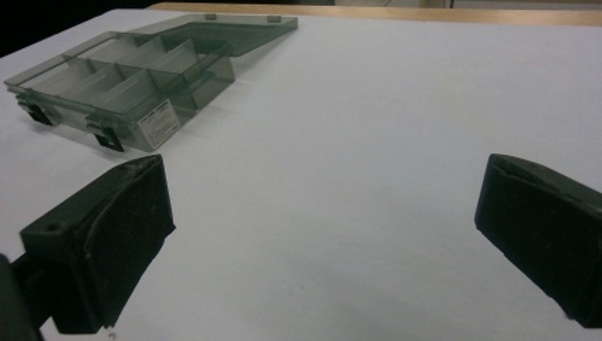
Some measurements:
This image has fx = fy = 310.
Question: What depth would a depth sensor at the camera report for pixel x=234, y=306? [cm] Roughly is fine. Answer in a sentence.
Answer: From where the picture was taken, pixel x=234, y=306 is about 16 centimetres away.

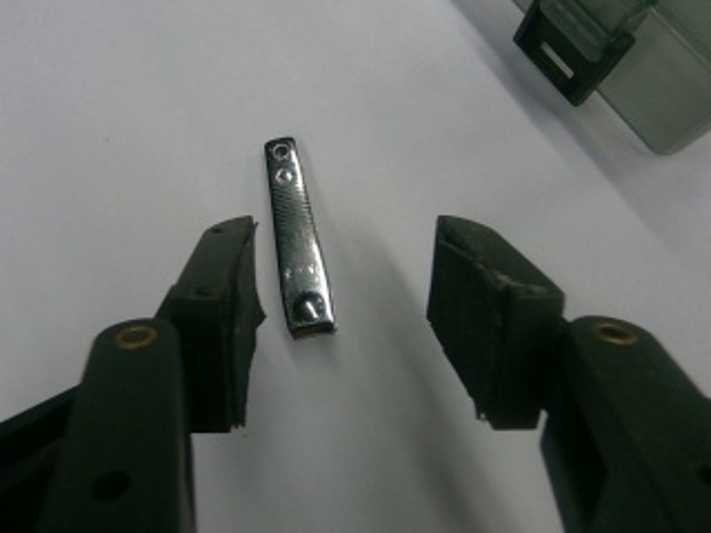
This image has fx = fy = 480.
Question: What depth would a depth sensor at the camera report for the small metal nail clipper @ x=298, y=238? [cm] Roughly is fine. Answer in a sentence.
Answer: From where the picture was taken, the small metal nail clipper @ x=298, y=238 is about 13 centimetres away.

